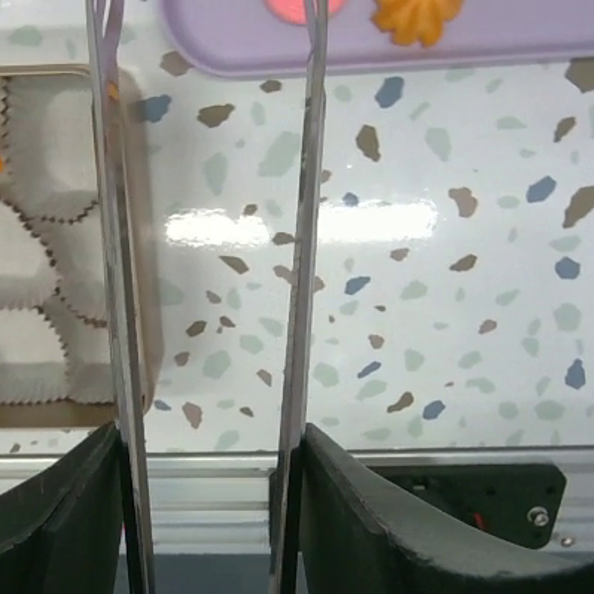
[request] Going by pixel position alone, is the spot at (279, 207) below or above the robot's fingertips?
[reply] Above.
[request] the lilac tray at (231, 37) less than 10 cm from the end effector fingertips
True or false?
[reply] False.
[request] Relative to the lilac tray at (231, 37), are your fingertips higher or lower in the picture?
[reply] Lower.
